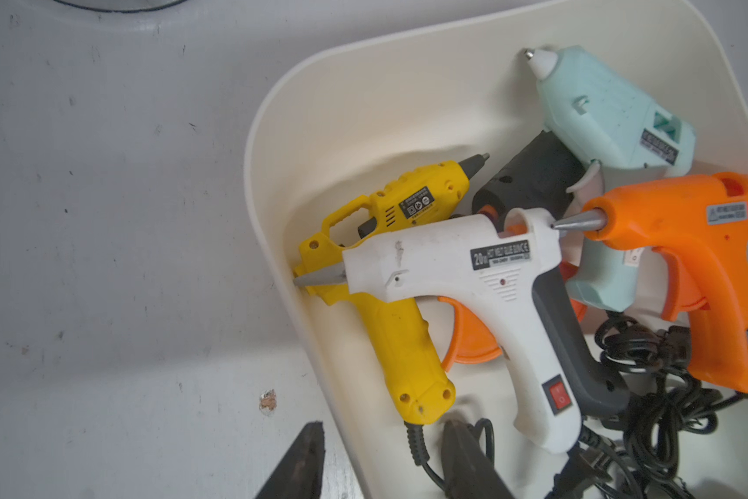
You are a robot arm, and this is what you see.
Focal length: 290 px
Q1. Euclidean distance to the gripper's fingertips: which is larger, that of the pale blue gun at pixel x=629, y=141 or that of the yellow gun at pixel x=420, y=197? Name the object.
A1. The pale blue gun.

Q2. Is the orange gun at pixel x=696, y=215 within 70 mm of the gripper's fingertips, taking the shortest straight path? Yes or no?
A2. No.

